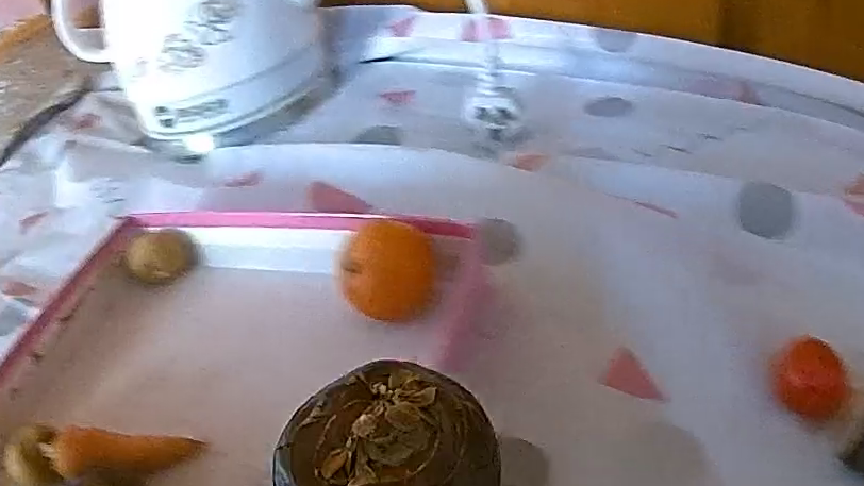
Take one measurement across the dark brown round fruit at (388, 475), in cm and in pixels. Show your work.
True size ≈ 4.0 cm
Endpoints: (271, 475), (500, 475)
Apparent size = 500 - 271 = 229 px
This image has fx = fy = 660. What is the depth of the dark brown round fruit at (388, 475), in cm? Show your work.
Distance from the camera = focal length * true size / apparent size = 660 * 4.0 / 229 = 11.5 cm
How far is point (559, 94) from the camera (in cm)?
38.7
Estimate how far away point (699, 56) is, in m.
0.35
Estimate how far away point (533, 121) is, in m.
0.37
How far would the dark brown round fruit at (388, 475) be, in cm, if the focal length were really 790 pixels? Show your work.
Distance from the camera = focal length * true size / apparent size = 790 * 4.0 / 229 = 13.8 cm
